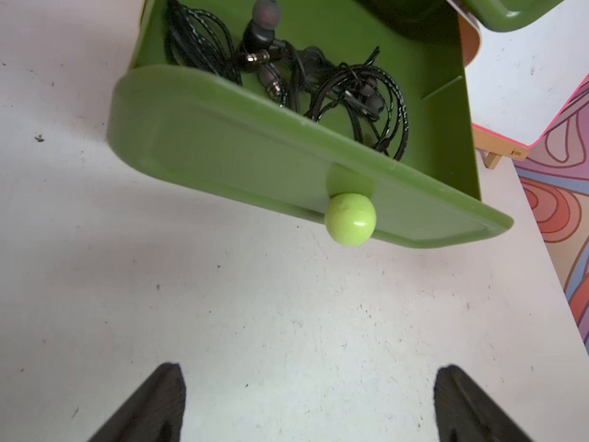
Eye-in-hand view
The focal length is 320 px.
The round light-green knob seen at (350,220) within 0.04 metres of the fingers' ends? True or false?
False
